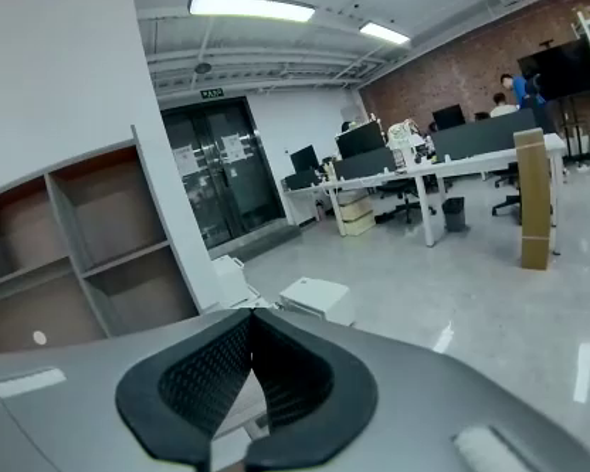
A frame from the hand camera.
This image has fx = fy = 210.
depth to pixel (234, 228) (feet)	11.7
depth to pixel (263, 138) (feet)	11.8
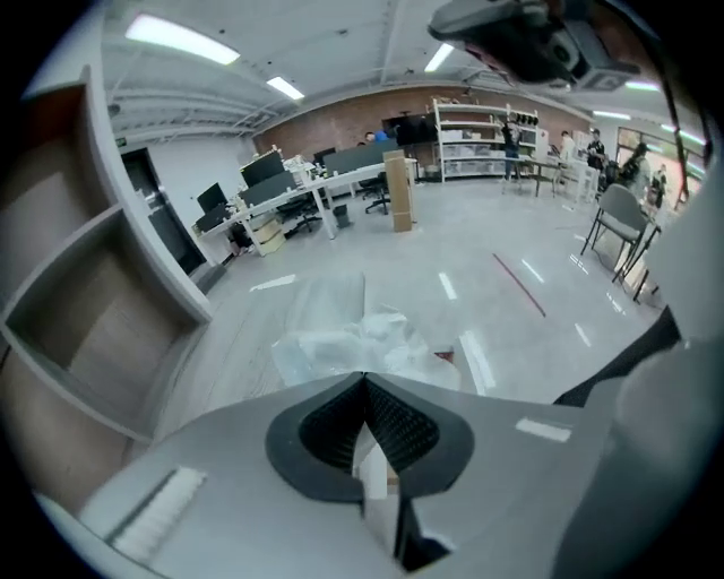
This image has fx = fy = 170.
depth to pixel (485, 149) (feet)	9.6
depth to pixel (433, 178) (feet)	12.3
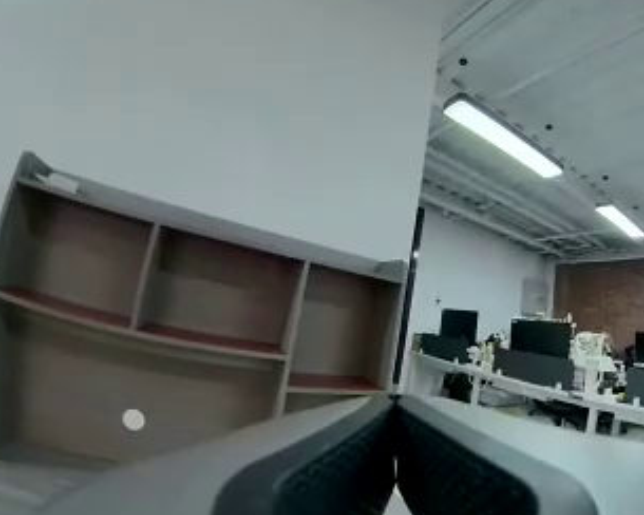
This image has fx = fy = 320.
depth to pixel (480, 13) (feet)	4.5
depth to pixel (499, 36) (feet)	4.9
